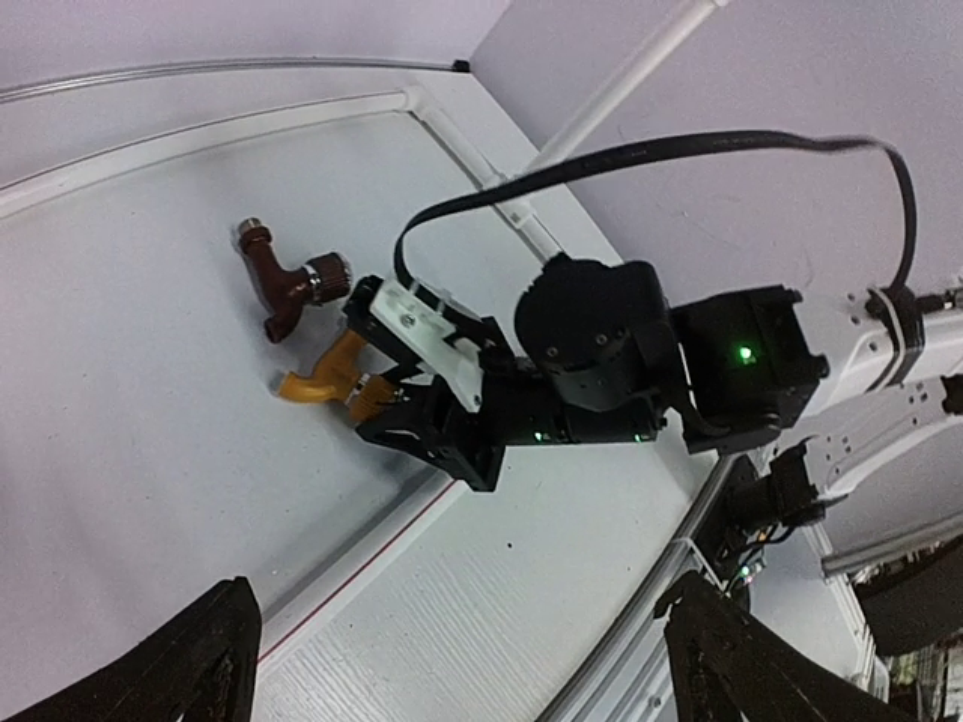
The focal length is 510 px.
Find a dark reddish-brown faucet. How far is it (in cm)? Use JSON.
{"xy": [322, 282], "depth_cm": 38.7}
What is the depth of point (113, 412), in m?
0.283
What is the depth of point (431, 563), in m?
0.360
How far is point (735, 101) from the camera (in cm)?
57.9
